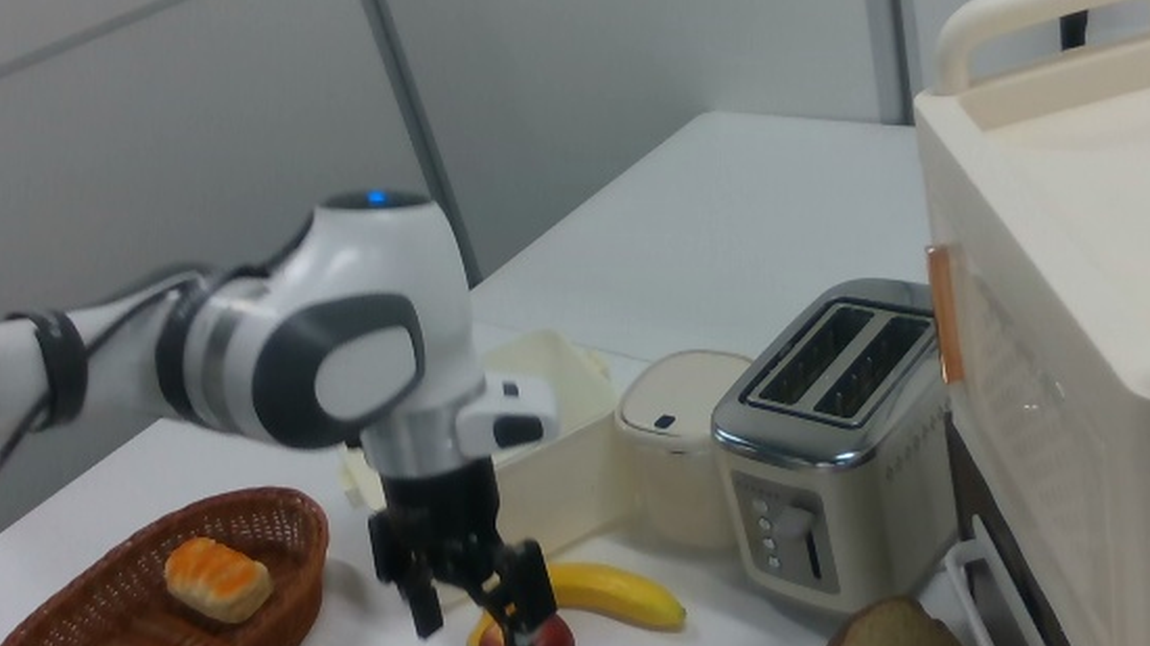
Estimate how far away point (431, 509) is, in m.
0.827
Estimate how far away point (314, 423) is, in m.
0.707
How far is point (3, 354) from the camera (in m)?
0.664
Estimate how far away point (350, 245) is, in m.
0.738
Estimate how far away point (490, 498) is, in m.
0.853
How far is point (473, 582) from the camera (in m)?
0.861
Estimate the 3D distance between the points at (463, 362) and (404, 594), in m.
0.213
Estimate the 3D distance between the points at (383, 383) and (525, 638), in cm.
23.8
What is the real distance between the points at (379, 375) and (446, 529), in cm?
14.9
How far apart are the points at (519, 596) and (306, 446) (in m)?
0.196
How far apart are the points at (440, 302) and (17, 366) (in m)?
0.233
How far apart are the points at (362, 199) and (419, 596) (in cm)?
32.0
